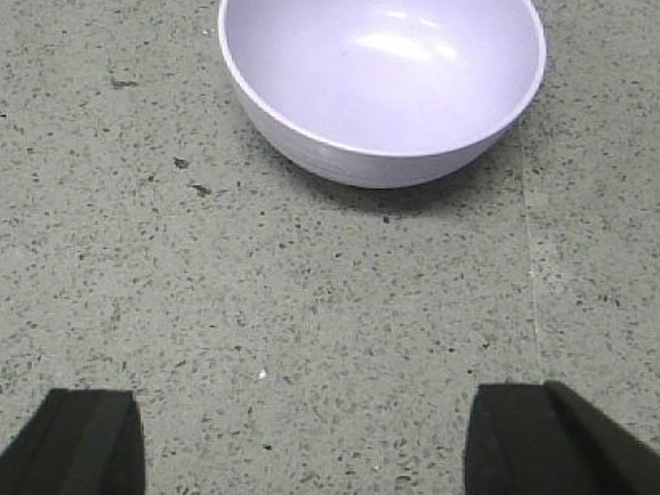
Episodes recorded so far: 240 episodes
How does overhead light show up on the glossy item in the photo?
It shows up as bright white reflections on the inside surface.

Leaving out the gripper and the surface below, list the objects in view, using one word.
Bowl

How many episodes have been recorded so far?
So far, 240 episodes have been recorded.

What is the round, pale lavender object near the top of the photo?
A bowl

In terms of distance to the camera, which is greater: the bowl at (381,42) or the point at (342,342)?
The bowl at (381,42), I'd say.

